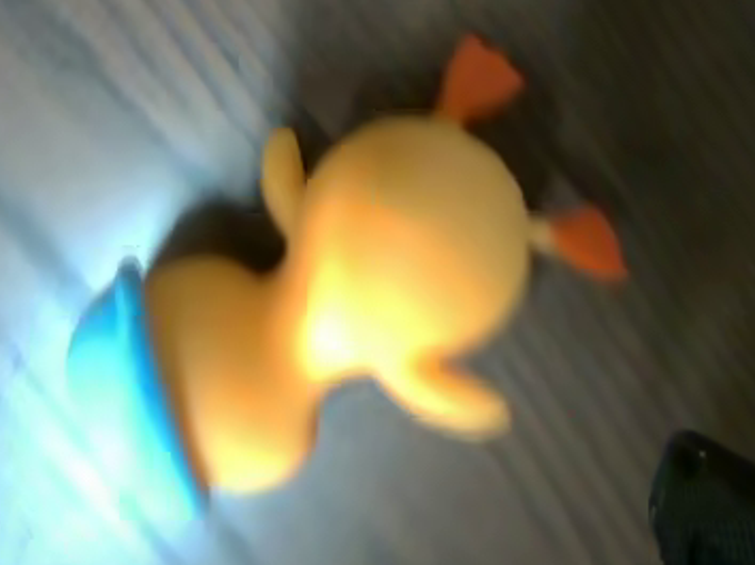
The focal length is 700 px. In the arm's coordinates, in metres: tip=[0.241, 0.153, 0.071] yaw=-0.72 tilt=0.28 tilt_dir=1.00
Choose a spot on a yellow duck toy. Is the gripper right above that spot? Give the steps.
Yellow duck toy: pixel (395, 286)
Where the gripper would land: (318, 345)
Error right in the picture: about 0.016 m
Error up in the picture: about 0.014 m
Picture right, in the arm's axes = (cos(yaw), sin(yaw)) = (cos(-0.72), sin(-0.72)) = (0.752, -0.659)
Picture up, in the arm's axes = (-sin(yaw), cos(yaw)) = (0.659, 0.752)
Move = error right * picture right + error up * picture up = 0.016 * (0.752, -0.659) + 0.014 * (0.659, 0.752) = (0.021, 0.000) m
Goal = tip + move = (0.241, 0.153) + (0.021, 0.000) = (0.262, 0.153) m
Length of the move = sqrt(0.021^2 + 0.000^2) = 0.021 m
Lined up (within 0.02 m)? 0.021 >= 0.02, so no
